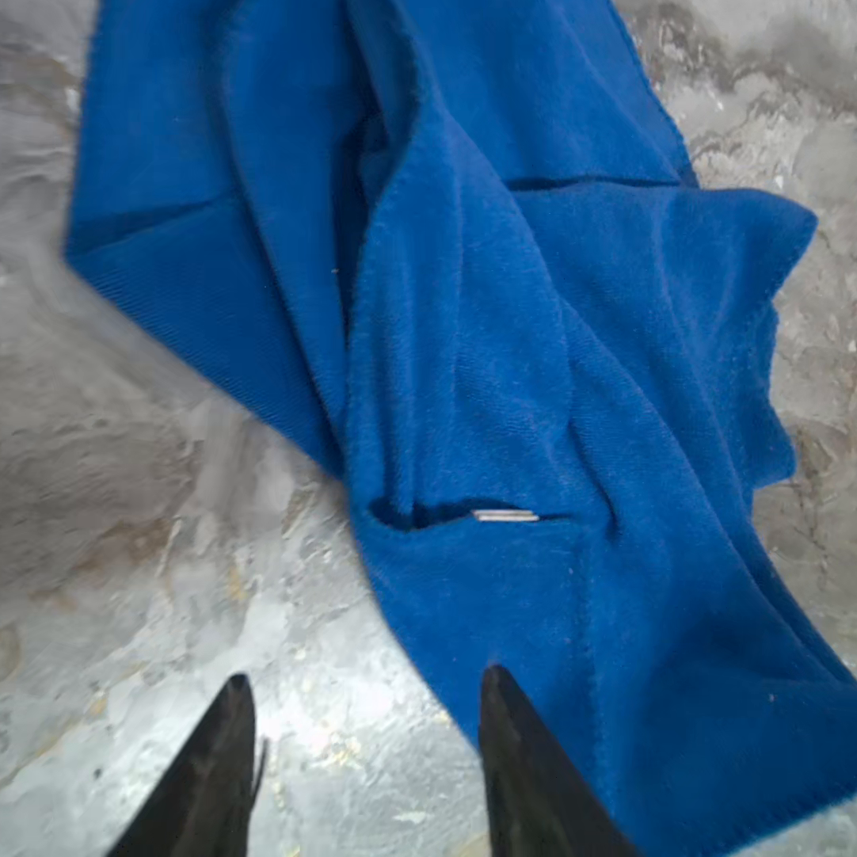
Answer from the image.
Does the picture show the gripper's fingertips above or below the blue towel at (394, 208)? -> below
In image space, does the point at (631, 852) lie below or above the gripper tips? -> below
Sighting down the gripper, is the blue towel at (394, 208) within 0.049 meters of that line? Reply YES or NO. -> NO
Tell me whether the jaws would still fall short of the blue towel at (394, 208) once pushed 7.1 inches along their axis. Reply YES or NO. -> NO
